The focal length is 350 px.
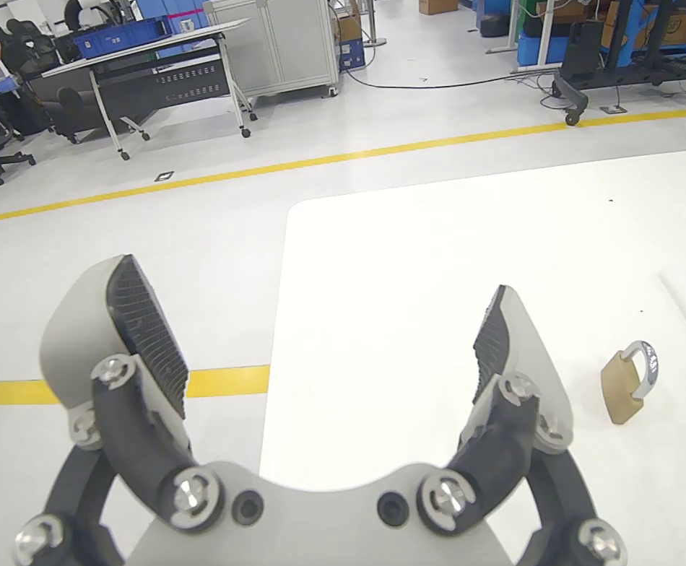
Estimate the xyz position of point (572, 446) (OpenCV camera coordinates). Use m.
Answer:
(0.168, 0.119, 0.255)

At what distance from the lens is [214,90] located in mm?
2539

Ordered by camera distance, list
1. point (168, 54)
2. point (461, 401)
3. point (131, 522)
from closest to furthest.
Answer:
point (461, 401), point (131, 522), point (168, 54)

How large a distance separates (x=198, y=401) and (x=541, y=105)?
269.8 cm

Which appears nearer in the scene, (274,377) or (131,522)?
(274,377)

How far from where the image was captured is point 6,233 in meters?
2.19

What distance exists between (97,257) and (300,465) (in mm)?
2072

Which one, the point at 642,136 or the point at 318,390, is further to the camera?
the point at 642,136

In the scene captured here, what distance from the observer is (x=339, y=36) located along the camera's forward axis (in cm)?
331.5

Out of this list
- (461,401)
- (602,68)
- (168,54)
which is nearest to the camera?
(461,401)

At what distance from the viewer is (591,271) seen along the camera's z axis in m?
0.36

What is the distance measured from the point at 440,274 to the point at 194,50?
9.404ft

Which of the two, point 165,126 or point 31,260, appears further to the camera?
point 165,126

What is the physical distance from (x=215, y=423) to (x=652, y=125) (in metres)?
2.67

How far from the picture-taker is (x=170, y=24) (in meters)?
2.35

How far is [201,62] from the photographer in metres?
2.44

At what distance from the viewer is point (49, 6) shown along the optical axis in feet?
8.86

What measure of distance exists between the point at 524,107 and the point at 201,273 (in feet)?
7.66

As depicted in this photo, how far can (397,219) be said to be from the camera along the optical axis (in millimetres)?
454

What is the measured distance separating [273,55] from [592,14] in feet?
8.13

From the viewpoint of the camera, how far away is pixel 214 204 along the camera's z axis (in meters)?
2.00

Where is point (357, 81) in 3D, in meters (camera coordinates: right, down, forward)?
(0.143, -1.902, 3.179)

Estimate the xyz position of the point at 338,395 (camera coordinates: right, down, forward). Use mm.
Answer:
(-4, 98, 303)
